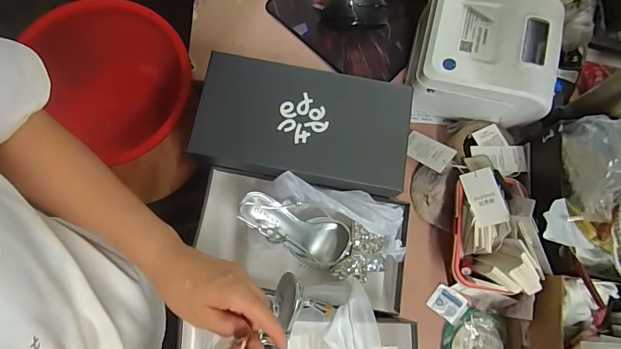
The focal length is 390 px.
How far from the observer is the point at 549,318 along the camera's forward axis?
51.1 centimetres

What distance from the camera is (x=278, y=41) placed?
26.84 inches

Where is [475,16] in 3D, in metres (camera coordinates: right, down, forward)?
(0.234, -0.227, 0.576)

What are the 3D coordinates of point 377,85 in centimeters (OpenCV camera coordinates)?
(9.5, -12.8, 56.9)

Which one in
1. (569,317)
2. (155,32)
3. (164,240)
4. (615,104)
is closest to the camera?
(164,240)

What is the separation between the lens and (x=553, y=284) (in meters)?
0.514

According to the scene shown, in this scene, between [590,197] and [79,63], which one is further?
[79,63]

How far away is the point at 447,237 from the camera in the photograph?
0.617m

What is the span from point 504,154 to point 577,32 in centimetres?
24.3

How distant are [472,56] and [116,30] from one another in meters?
0.587

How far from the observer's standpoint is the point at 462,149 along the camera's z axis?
0.614m

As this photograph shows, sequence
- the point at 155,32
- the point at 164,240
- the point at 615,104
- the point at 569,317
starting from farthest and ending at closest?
the point at 155,32
the point at 615,104
the point at 569,317
the point at 164,240

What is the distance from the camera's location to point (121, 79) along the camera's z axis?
2.399 ft

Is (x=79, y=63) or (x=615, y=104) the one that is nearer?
(x=615, y=104)

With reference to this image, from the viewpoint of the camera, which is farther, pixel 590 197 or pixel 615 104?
pixel 615 104

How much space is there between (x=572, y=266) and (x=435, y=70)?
0.991 ft

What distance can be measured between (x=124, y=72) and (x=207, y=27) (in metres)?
0.193

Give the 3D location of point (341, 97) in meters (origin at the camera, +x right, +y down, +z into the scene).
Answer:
(0.043, -0.110, 0.561)

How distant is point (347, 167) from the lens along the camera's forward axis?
1.751ft

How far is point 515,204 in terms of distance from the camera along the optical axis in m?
0.569

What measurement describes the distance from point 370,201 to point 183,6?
133.0 centimetres

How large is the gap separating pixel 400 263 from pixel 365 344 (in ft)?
0.465

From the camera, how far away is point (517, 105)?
22.39 inches
